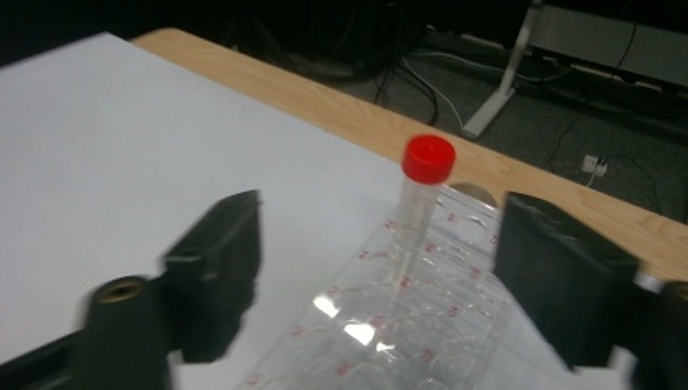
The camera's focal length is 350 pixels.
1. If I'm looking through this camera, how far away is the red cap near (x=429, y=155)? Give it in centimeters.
Roughly 14.1 cm.
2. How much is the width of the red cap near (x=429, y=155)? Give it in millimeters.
Roughly 20 mm.
